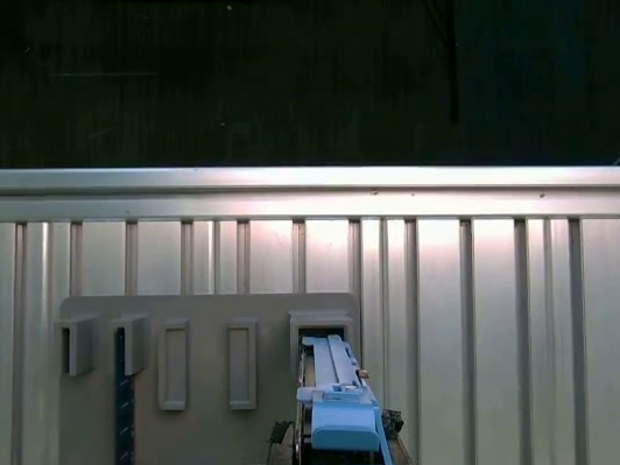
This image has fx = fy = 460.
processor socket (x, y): no processor socket visible
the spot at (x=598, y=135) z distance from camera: 1.20 m
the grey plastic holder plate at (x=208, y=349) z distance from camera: 0.31 m
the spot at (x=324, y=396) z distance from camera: 0.14 m
